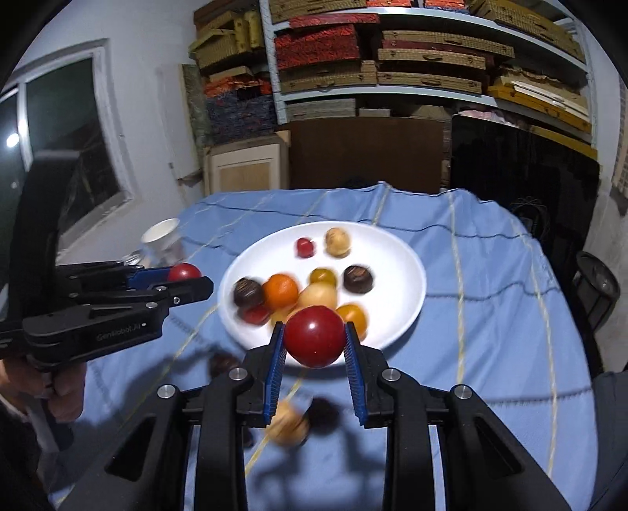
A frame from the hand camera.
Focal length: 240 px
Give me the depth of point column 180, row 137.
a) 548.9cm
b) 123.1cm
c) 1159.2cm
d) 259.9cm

b) 123.1cm

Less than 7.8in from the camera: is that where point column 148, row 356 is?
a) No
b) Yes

a) No

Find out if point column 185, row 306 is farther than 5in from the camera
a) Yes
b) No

a) Yes

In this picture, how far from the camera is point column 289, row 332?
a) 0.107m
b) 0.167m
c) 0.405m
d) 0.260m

a) 0.107m

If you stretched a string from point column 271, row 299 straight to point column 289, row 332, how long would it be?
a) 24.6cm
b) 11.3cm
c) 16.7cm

c) 16.7cm

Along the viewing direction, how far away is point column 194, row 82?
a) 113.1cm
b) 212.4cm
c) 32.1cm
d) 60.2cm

a) 113.1cm

